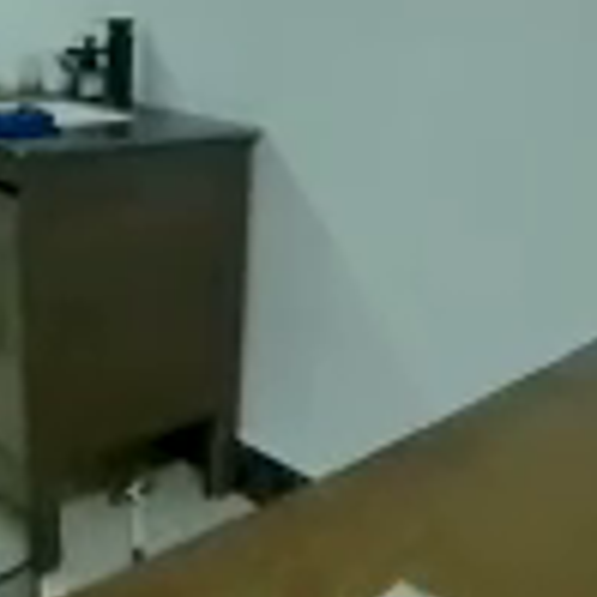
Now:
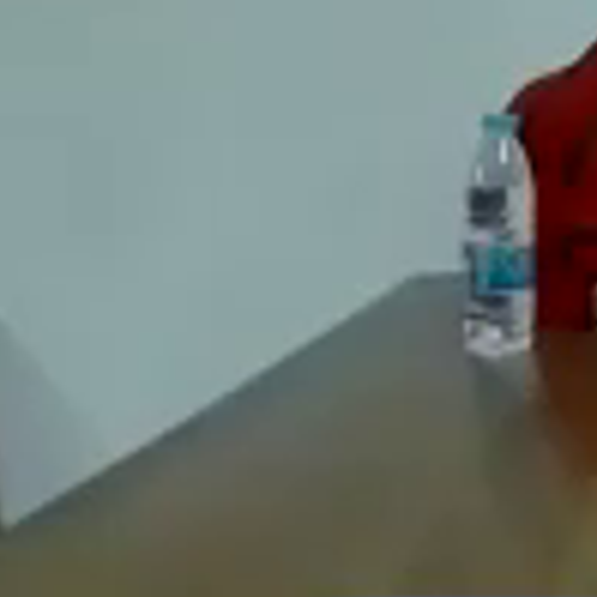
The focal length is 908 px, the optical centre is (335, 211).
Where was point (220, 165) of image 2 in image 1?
[579, 74]
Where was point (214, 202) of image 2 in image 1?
[563, 111]
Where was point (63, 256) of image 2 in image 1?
[382, 127]
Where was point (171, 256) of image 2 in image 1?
[500, 156]
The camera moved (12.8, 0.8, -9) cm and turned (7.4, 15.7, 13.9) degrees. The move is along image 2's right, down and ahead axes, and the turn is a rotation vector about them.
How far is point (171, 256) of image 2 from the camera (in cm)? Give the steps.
Match in image 1: (500, 156)
Lens distortion: small
With the camera's turn undone = (500, 156) rotated by (-7.4, -15.7, -13.9) degrees = (248, 265)
Disparity in x = 248 - 171 = 77 px
Pixels from centre = 248 - 335 = -87 px
Depth = (focal length * move right - pixels from centre * move ahead) / disparity = (908 * 12.8 - (-87) * (-9)) / 77 = (11622.4 - 783) / 77 = 10839.4 / 77 = 140.8 cm
